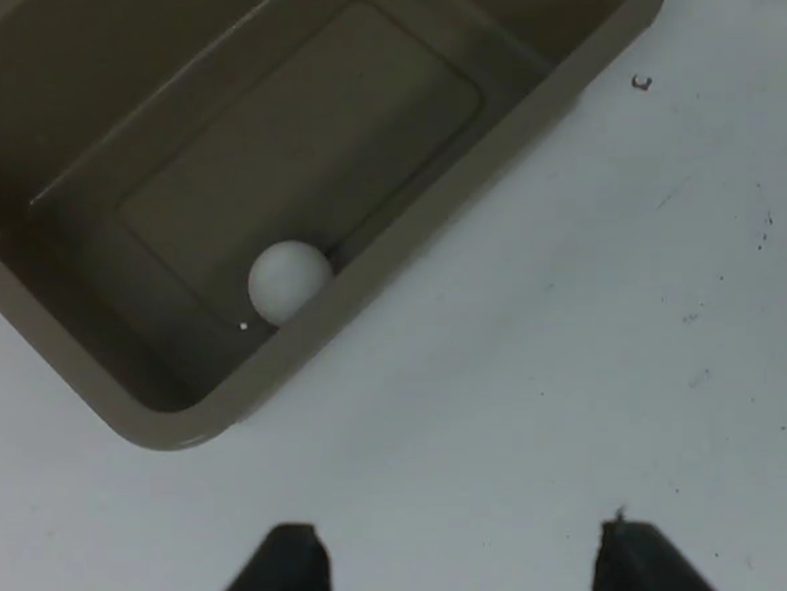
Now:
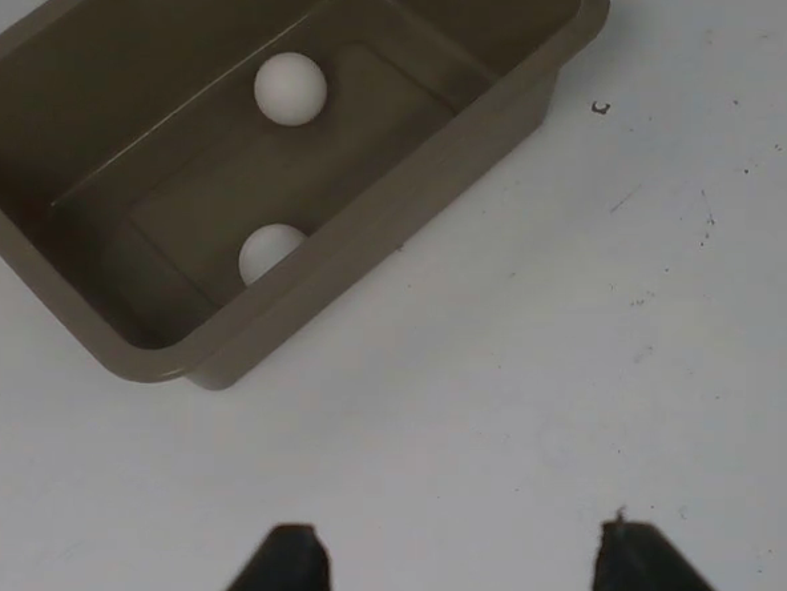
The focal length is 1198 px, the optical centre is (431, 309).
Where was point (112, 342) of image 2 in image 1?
[117, 398]
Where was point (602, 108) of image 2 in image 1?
[644, 83]
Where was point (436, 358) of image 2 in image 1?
[471, 382]
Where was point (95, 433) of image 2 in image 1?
[96, 472]
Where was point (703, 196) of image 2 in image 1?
[760, 188]
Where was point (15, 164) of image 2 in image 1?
out of view
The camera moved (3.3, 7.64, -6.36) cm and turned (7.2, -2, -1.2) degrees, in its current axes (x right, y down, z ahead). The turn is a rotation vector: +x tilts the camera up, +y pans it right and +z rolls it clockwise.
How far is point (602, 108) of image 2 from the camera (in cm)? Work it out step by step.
Match in image 1: (644, 83)
Lens distortion: small
Corrected for the turn = (644, 83) rotated by (-7.2, 2, 1.2) degrees = (687, 240)
Parallax in y = 240 - 108 = 132 px
Pixels from centre = 240 - 309 = -69 px
Depth = (focal length * move down - pixels from centre * move ahead) / parallax = (1198 * 7.64 - (-69) * (-6.36)) / 132 = (9152.72 - 438.84) / 132 = 8713.88 / 132 = 66.0 cm
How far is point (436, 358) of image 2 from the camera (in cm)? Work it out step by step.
Match in image 1: (471, 382)
Lens distortion: small
Corrected for the turn = (471, 382) rotated by (-7.2, 2, 1.2) degrees = (511, 537)
Parallax in y = 537 - 358 = 179 px
Pixels from centre = 537 - 309 = 228 px
Depth = (focal length * move down - pixels from centre * move ahead) / parallax = (1198 * 7.64 - 228 * (-6.36)) / 179 = (9152.72 - (-1450.08)) / 179 = 10602.8 / 179 = 59.2 cm
